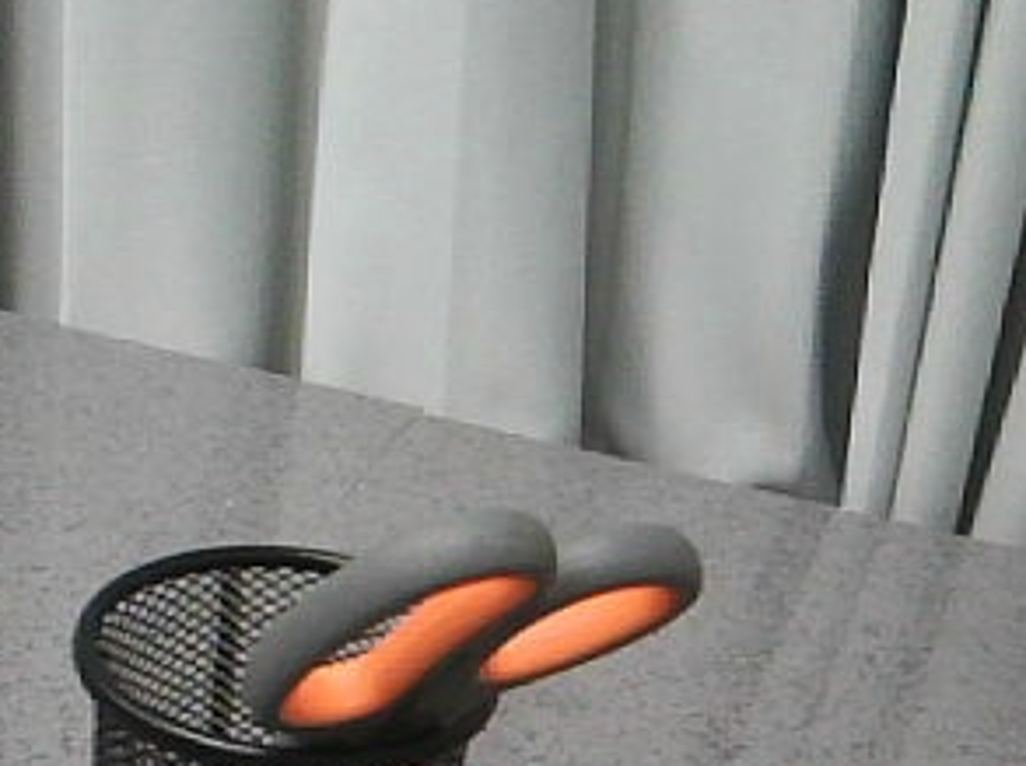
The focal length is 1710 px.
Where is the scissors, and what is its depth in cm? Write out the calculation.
Location: (488, 606)
Opposite edges: (252, 709), (661, 525)
Apparent size = √((661 - 252)² + (709 - 525)²) = 448 px
Actual size ≈ 8.0 cm
Distance = focal length · actual size / apparent size = 1710 · 8.0 / 448 = 30.5 cm
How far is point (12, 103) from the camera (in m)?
0.774
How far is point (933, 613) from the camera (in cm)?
64.0
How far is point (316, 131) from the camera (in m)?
0.754
